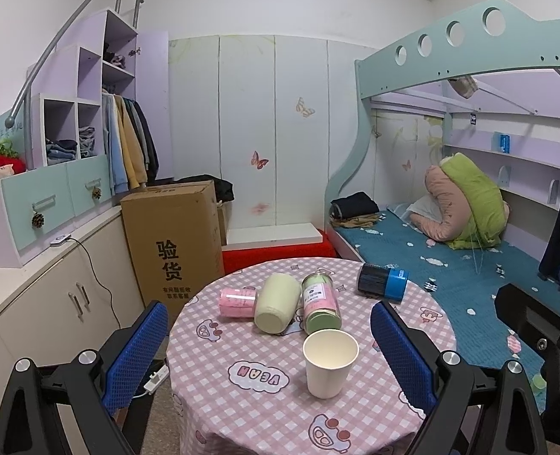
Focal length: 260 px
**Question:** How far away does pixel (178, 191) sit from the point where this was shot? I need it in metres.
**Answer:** 1.183 m

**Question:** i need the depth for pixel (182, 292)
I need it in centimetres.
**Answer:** 130.7 cm

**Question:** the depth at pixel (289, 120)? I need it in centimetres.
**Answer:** 180.3 cm

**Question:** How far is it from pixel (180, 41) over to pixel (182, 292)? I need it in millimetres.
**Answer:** 1758 mm

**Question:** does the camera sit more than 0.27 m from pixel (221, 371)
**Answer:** Yes

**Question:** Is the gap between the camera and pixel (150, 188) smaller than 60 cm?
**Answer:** No

